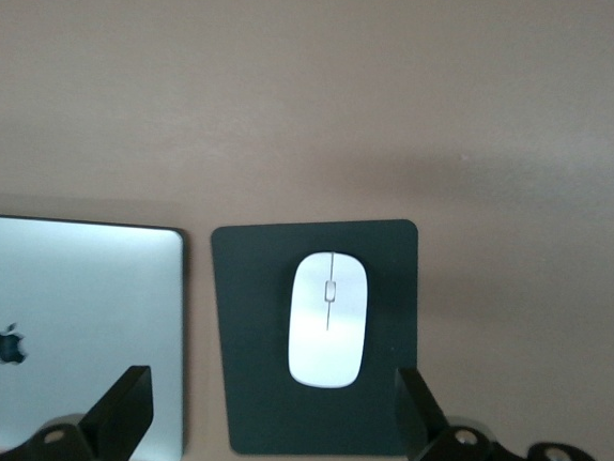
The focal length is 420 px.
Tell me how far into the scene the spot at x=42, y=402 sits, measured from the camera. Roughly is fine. 0.36 m
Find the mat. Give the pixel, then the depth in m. x=254, y=399, 0.36 m
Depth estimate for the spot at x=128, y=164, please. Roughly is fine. 0.33 m
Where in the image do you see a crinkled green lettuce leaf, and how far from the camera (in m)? I don't see a crinkled green lettuce leaf.
